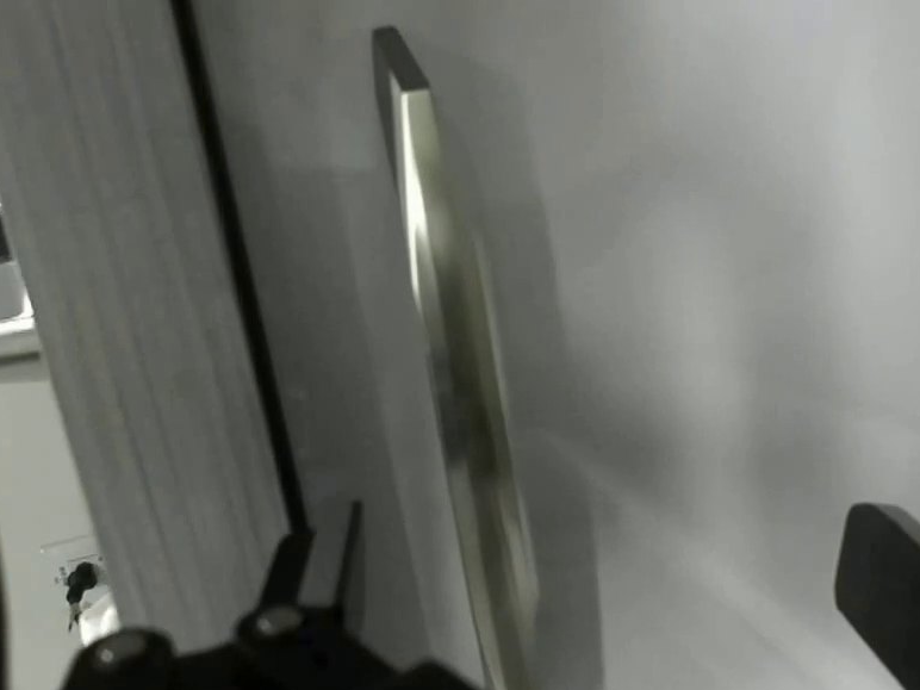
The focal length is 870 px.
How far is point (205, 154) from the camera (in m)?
0.16
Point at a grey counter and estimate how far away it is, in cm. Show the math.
Pixel: (128, 311)
Edge pixels: (40, 333), (233, 288)
Size in the image = √((233 − 40)² + (333 − 288)²) = 198 px
Real size ≈ 3.6 cm
Depth = focal length × real size ÷ size in the image = 870 × 3.6 ÷ 198 = 15.8 cm
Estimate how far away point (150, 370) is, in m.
0.17
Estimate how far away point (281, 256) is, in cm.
18.5
